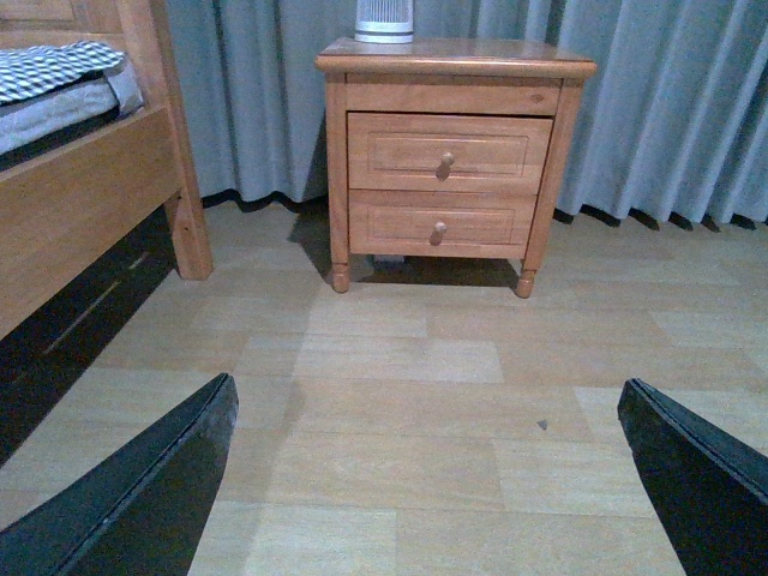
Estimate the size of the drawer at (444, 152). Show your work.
Actual size ≈ 36.6 cm
Edges: (348, 149), (545, 156)
Apparent size = √((545 − 348)² + (156 − 149)²) = 197 px
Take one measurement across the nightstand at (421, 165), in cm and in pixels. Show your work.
Actual size ≈ 43.9 cm
Edges: (329, 163), (562, 169)
Apparent size = √((562 − 329)² + (169 − 163)²) = 233 px
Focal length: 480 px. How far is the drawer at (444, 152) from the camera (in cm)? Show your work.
Depth = focal length × actual size / apparent size = 480 × 36.6 / 197 = 89.2 cm
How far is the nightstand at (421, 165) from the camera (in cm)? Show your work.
Depth = focal length × actual size / apparent size = 480 × 43.9 / 233 = 90.4 cm
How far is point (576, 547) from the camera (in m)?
0.585
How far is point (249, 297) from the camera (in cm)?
104.5
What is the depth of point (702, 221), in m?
1.467
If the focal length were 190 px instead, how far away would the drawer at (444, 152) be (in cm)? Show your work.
Depth = focal length × actual size / apparent size = 190 × 36.6 / 197 = 35.3 cm
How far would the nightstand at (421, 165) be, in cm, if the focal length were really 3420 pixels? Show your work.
Depth = focal length × actual size / apparent size = 3420 × 43.9 / 233 = 644.4 cm
